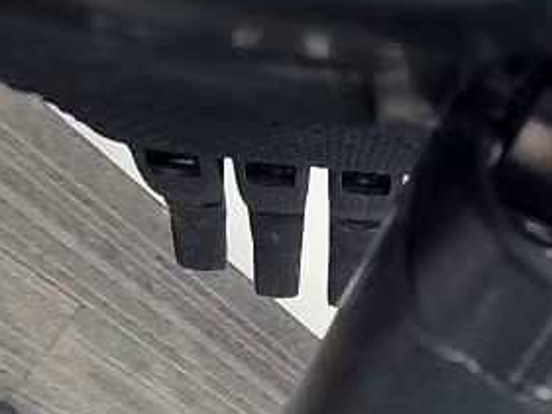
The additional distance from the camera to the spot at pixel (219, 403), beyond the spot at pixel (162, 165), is 589mm.
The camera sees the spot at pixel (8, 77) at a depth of 70mm.
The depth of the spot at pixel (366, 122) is 68mm.
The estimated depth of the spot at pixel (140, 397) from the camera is 662mm.
